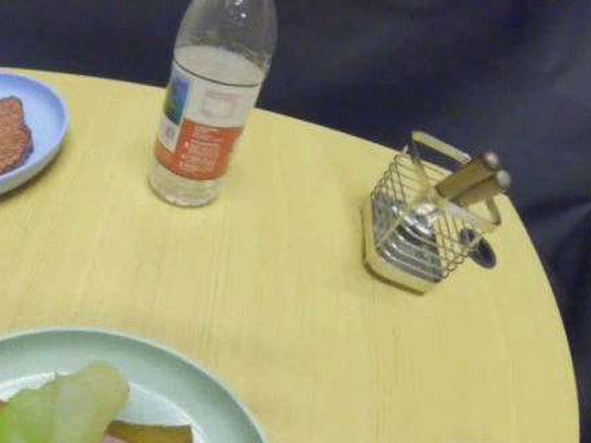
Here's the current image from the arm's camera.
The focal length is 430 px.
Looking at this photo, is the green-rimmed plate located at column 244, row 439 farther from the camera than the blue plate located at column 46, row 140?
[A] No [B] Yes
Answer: A
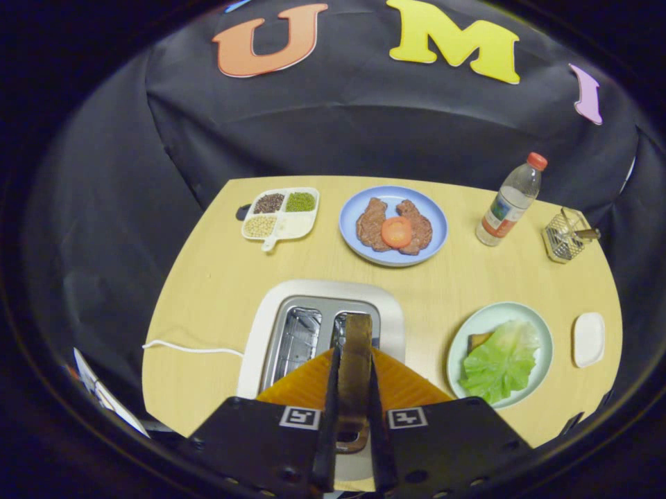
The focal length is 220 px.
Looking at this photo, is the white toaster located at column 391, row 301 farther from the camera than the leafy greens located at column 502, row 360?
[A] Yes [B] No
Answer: B
